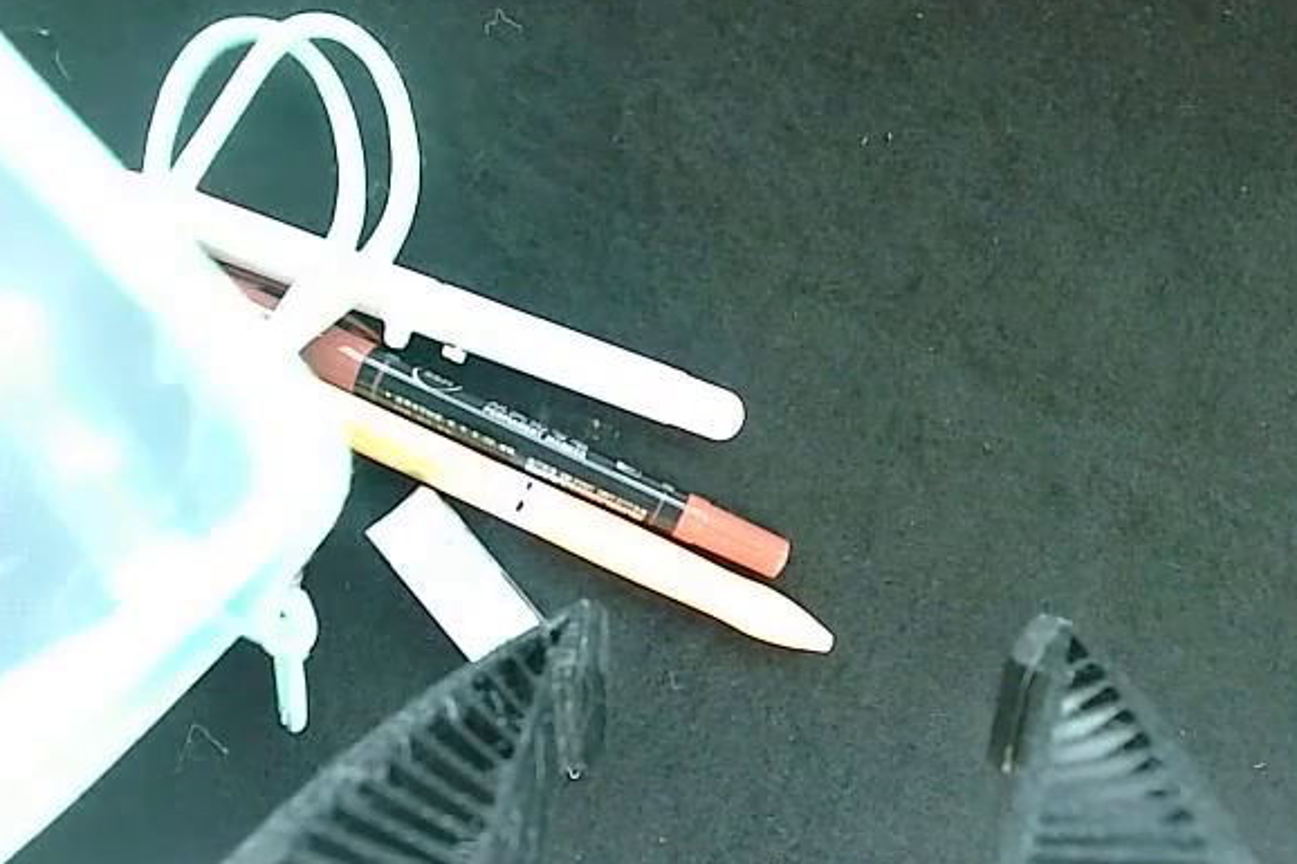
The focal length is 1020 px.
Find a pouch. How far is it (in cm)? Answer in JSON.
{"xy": [59, 470], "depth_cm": 22.1}
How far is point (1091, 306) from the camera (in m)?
0.251
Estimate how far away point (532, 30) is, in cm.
24.5
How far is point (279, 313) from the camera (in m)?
0.213
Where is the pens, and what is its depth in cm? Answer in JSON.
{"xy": [555, 465], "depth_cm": 22.3}
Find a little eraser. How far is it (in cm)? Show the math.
Pixel: (452, 571)
Endpoints: (422, 603), (486, 550)
Size in pixels = √((486 − 422)² + (603 − 550)²) = 83 px
True size ≈ 1.7 cm
Depth = focal length × true size / size in pixels = 1020 × 1.7 / 83 = 20.9 cm
